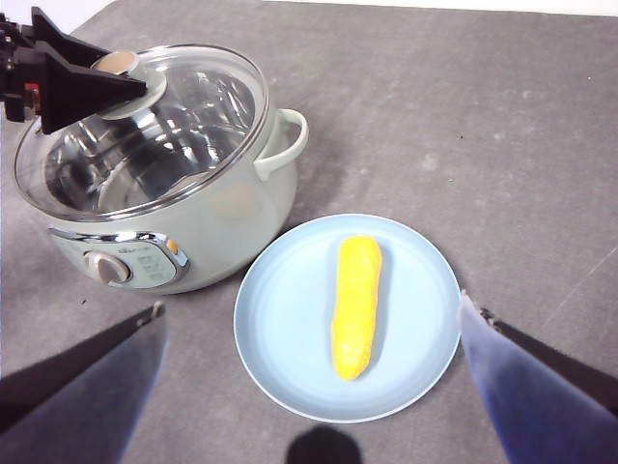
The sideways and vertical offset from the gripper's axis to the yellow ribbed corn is 3.0 centimeters to the right and 13.0 centimeters down.
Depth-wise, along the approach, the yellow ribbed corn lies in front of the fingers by 18.9 centimeters.
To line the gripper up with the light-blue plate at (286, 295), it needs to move 2.9 centimeters to the left.
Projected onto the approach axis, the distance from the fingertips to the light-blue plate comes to 25.2 centimeters.
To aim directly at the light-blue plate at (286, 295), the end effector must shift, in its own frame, down.
